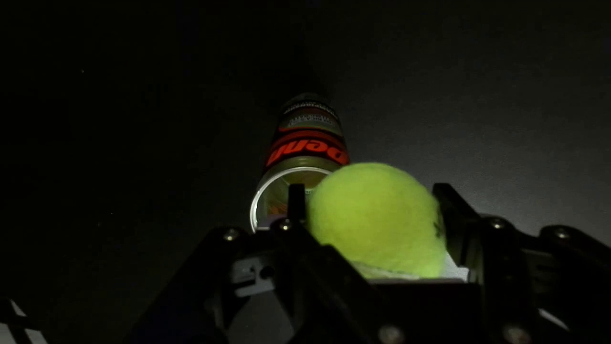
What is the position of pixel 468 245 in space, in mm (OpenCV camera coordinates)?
(61, 27, 132)

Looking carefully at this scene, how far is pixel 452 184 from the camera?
1.530 ft

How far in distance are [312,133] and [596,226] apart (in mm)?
462

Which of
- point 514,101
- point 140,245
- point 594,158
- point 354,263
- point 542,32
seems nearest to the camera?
point 354,263

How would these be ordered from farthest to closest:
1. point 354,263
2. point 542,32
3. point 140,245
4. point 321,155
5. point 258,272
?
1. point 140,245
2. point 542,32
3. point 321,155
4. point 354,263
5. point 258,272

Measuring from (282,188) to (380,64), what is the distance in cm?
23.2

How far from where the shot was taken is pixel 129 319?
1.926ft

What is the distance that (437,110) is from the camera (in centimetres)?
42.2

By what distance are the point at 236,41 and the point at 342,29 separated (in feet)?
0.388

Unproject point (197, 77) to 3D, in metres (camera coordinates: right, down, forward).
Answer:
(-0.128, -0.112, 0.407)

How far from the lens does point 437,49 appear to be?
391mm

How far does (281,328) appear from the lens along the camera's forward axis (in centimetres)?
59.5

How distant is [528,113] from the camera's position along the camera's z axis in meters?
0.422

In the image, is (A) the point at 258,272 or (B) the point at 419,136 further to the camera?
(B) the point at 419,136

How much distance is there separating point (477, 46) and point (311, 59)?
0.185m

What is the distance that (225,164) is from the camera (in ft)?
1.496

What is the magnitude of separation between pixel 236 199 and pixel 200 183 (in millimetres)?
52

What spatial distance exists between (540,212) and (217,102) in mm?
455

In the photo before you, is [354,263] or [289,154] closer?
[354,263]

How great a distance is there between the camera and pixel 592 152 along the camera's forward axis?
17.45 inches

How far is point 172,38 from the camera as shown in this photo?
38.8 cm

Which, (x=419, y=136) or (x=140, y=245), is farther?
(x=140, y=245)

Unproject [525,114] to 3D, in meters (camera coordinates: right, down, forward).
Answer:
(0.263, -0.070, 0.423)
